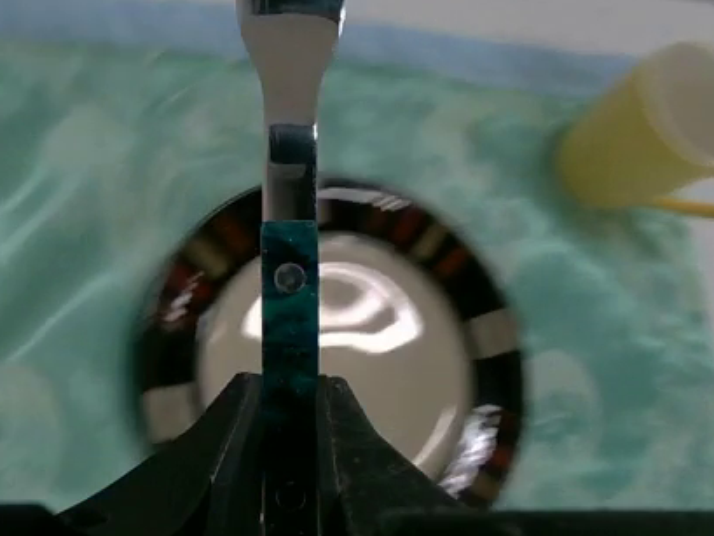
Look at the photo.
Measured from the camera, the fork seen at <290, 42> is 13.7 cm away.
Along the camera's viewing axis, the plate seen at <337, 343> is 38.1 cm out.
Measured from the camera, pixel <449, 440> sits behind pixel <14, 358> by 6.7 cm.
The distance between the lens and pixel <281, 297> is 13.5 cm.
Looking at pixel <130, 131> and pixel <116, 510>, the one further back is pixel <130, 131>.
